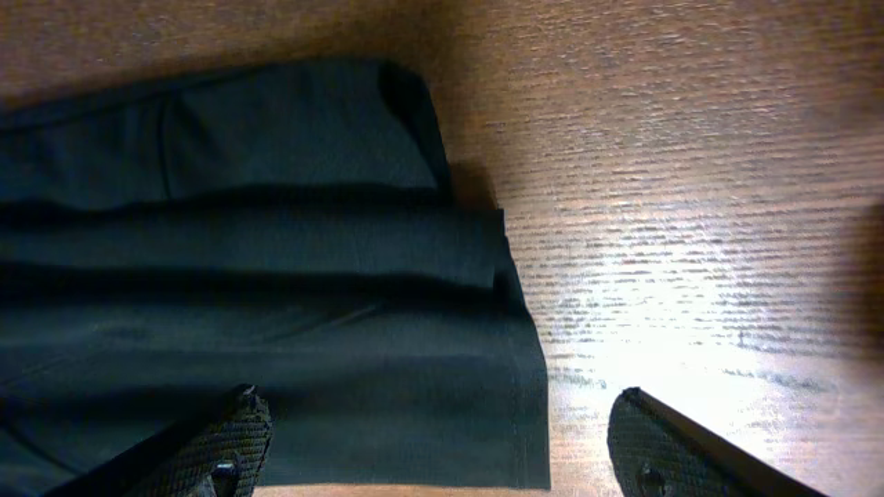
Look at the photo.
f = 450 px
fingertips → the cloth at (243,246) (meters): 0.08
